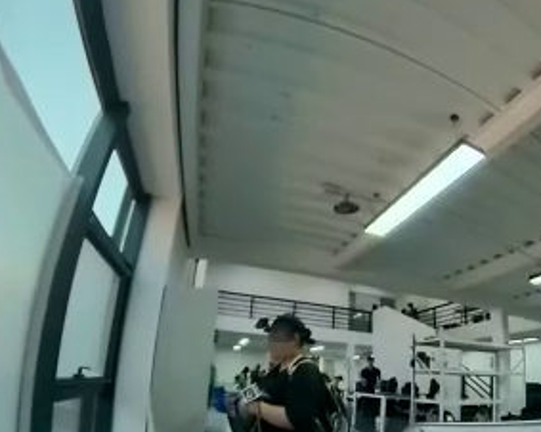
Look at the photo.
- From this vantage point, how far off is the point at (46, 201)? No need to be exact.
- 107 cm.
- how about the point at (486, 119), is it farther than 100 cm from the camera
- Yes.
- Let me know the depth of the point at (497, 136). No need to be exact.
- 160 cm.
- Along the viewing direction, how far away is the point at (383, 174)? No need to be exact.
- 238 cm.
